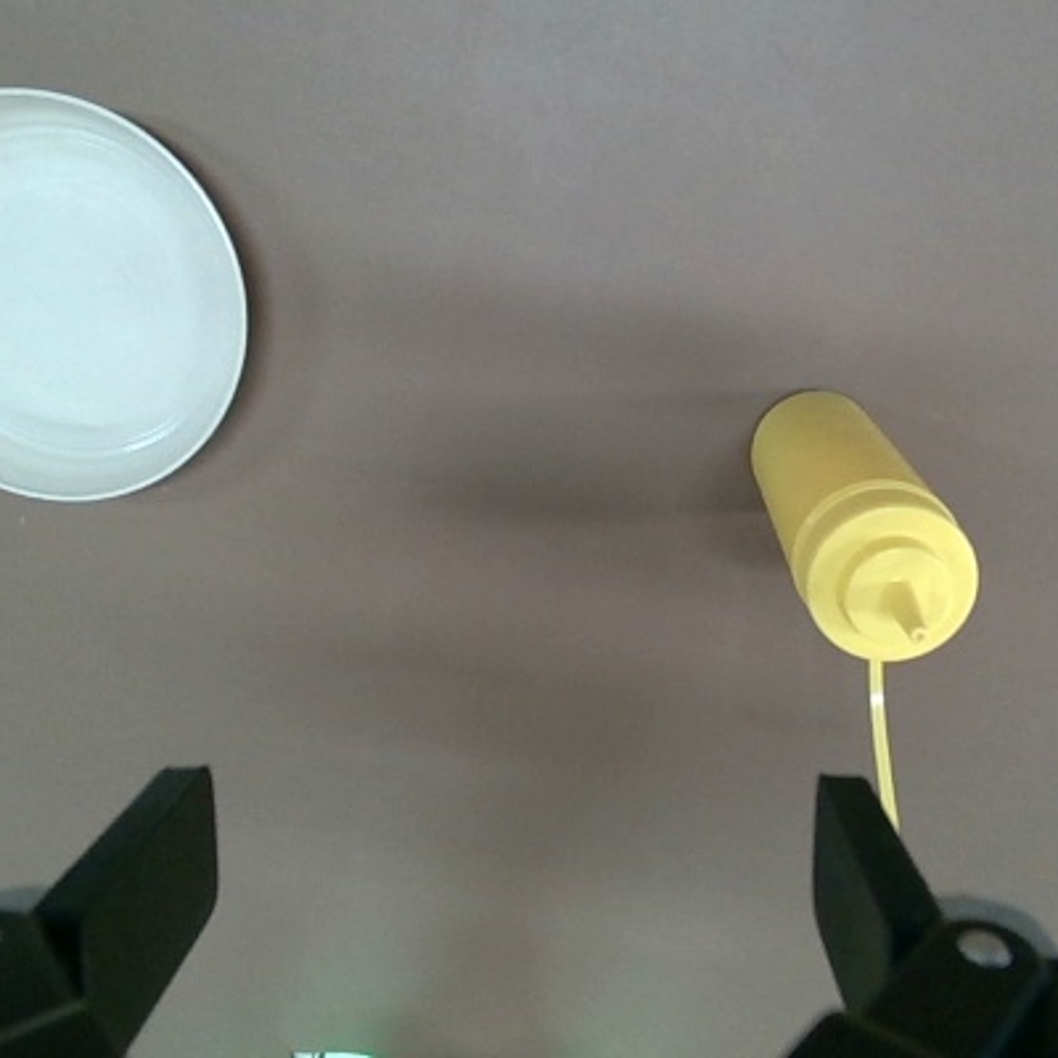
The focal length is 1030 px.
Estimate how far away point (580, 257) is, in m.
0.499
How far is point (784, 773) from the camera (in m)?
0.571
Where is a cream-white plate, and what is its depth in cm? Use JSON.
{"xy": [40, 284], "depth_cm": 50.6}
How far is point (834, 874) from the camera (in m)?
0.136
